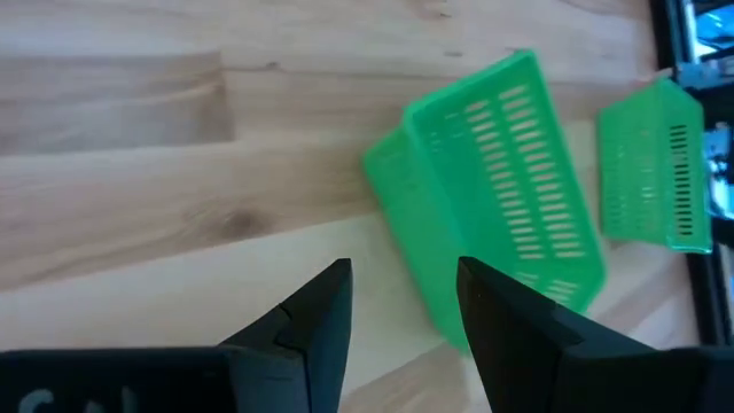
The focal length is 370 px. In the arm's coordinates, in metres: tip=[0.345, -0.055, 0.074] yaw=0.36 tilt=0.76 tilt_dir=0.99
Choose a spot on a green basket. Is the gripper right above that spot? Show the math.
Green basket: at (650, 124)
Spot straight below the gripper: (286, 261)
Offset right in the image ≈ 0.314 m
Offset up in the image ≈ 0.108 m
Image right, in the arm's axes = (cos(yaw), sin(yaw)) = (cos(0.36), sin(0.36)) = (0.936, 0.352)
Image up, in the arm's axes = (-sin(yaw), cos(yaw)) = (-0.352, 0.936)
Move = offset right × image right + offset up × image up = 0.314 × (0.936, 0.352) + 0.108 × (-0.352, 0.936) = (0.256, 0.212) m
New position = tip + move = (0.345, -0.055) + (0.256, 0.212) = (0.601, 0.157) m
Distance to move = √(0.256² + 0.212²) = 0.332 m
Lined up (within 0.02 m)? 0.332 ≥ 0.02, so no
